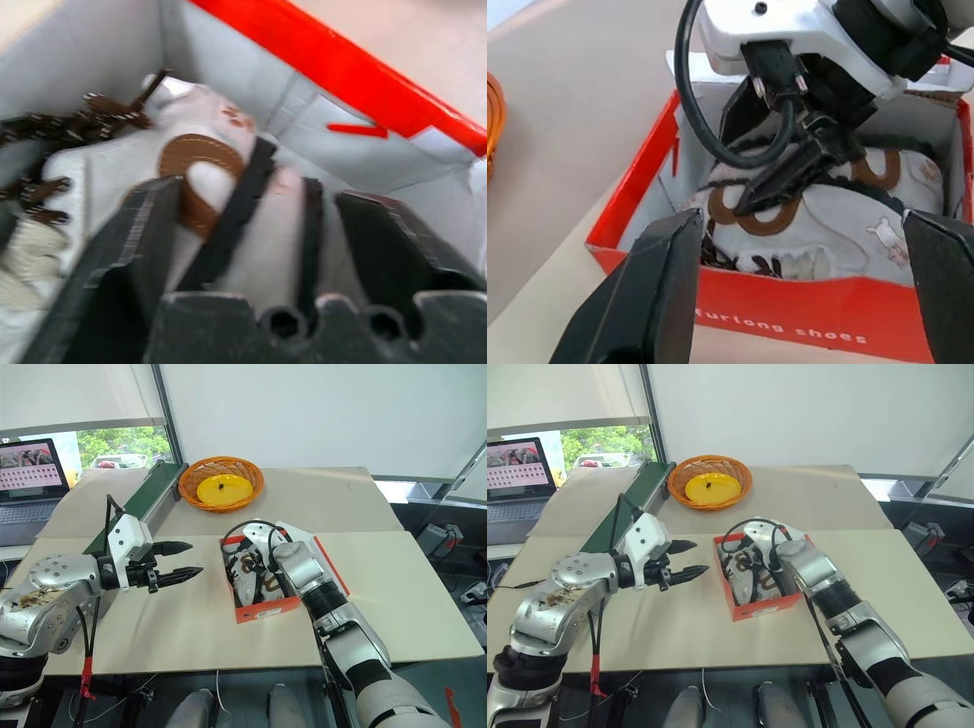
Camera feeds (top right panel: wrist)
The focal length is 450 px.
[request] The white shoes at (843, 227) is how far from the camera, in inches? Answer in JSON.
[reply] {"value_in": 9.3}
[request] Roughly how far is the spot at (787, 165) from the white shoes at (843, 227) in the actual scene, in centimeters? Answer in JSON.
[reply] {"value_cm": 4.5}
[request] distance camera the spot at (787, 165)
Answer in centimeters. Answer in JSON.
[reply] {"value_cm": 24.6}
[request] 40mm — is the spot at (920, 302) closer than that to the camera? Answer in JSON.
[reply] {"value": false}
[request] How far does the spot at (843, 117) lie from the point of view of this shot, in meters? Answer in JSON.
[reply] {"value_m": 0.238}
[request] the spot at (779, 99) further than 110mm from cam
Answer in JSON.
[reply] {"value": true}
